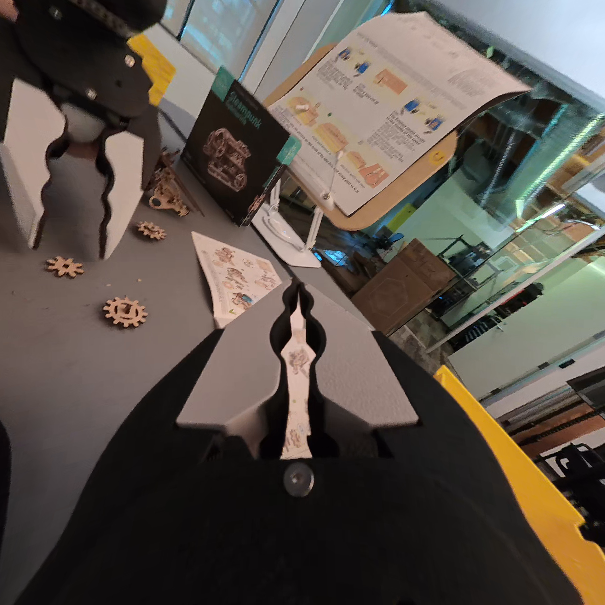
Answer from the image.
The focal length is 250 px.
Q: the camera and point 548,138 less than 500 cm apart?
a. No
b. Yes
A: b. Yes
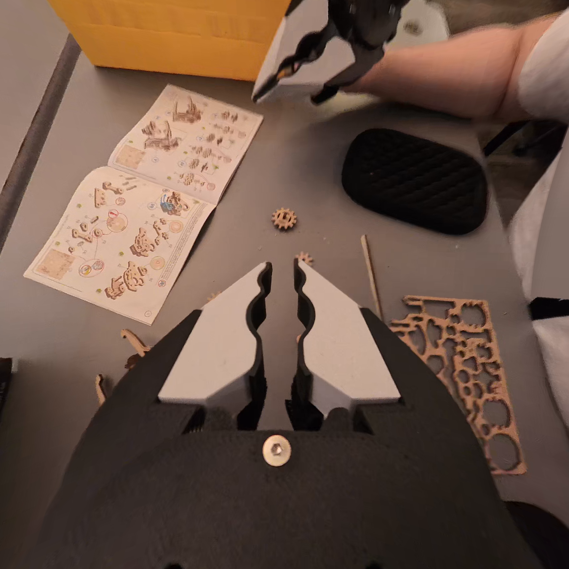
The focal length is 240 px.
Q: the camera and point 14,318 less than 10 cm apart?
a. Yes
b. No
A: b. No
